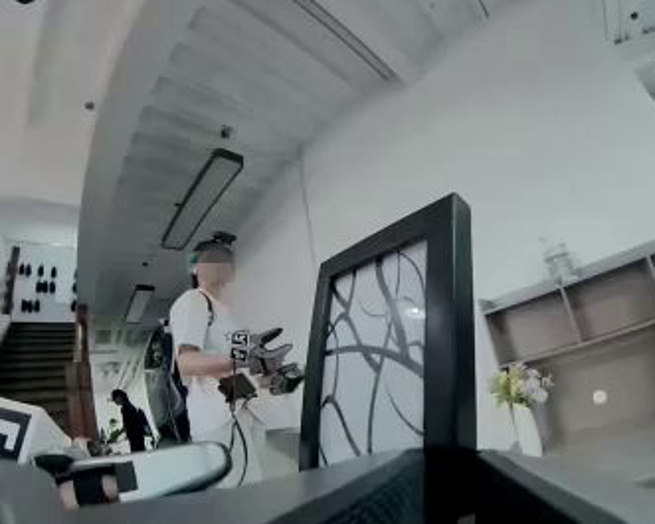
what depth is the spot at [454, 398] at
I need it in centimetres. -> ~9.7 centimetres
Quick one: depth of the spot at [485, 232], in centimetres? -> ~114.2 centimetres
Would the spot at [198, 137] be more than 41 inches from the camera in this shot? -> Yes
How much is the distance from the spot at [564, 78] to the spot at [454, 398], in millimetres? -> ~1555 millimetres
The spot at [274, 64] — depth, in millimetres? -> ~1746 millimetres
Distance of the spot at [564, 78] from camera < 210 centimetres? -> Yes
